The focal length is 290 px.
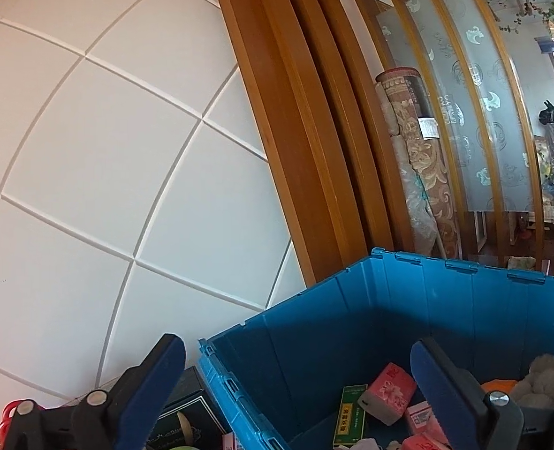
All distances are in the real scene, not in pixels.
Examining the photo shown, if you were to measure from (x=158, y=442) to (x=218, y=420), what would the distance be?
140mm

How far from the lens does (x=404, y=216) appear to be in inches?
39.53

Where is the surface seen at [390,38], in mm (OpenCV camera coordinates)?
(584, -1030, 1225)

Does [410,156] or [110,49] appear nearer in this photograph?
[110,49]

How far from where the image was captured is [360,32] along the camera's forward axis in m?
1.19

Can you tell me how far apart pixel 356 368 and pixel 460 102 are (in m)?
1.28

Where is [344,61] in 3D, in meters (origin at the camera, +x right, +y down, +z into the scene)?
(0.227, -0.593, 0.894)

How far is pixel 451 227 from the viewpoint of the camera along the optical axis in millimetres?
1091

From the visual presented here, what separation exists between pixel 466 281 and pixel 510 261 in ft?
3.74

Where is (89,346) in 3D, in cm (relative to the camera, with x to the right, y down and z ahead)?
(-47.6, 28.6, 56.0)

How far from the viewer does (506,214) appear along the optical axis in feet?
3.52

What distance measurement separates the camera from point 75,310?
1.805 ft

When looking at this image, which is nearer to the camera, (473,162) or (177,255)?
(177,255)

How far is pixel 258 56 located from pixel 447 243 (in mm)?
1037

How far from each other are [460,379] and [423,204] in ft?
3.68

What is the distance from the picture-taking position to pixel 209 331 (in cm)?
74.1

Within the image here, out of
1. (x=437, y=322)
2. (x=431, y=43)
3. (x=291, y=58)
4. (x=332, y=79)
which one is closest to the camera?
(x=437, y=322)

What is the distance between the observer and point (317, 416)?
19.37 inches

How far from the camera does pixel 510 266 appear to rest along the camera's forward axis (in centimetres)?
106.4

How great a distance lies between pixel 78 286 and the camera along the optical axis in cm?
56.1

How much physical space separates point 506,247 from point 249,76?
54.70 inches

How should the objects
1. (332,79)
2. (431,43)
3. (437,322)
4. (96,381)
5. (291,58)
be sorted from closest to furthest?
1. (437,322)
2. (96,381)
3. (291,58)
4. (332,79)
5. (431,43)

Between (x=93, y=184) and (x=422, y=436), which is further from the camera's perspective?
(x=93, y=184)
